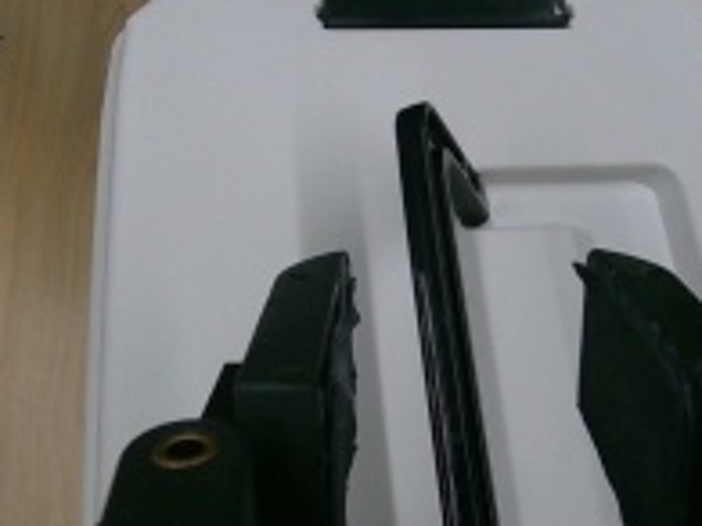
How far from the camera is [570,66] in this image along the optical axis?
0.203 m

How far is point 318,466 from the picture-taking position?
2.88 inches

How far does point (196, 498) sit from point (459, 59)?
0.528ft

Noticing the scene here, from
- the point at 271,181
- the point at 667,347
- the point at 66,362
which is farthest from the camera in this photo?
the point at 66,362

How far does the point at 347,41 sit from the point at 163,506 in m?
0.159

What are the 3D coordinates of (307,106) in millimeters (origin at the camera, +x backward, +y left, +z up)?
(-193, 10, 38)

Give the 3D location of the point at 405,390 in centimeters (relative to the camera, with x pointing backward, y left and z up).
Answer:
(-16.1, -1.1, -2.6)

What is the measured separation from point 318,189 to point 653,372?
117mm

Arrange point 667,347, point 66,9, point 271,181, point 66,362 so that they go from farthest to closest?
point 66,9 > point 66,362 > point 271,181 > point 667,347

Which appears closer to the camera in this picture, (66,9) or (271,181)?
(271,181)

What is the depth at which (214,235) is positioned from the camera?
0.585 ft

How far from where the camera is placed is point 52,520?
0.970 feet

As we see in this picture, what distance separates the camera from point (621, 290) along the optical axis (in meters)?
0.087

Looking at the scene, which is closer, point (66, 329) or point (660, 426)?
point (660, 426)

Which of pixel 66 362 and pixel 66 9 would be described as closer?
pixel 66 362

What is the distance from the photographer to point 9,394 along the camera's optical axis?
31.3 centimetres

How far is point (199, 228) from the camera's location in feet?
0.587

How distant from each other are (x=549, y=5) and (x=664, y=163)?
5.4 centimetres

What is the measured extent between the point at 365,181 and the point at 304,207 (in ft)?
0.052

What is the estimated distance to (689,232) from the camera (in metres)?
0.188

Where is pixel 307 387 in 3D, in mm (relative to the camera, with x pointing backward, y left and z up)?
(-72, 4, -11)

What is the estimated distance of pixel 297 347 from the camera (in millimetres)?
79

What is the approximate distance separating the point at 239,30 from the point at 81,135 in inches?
7.26
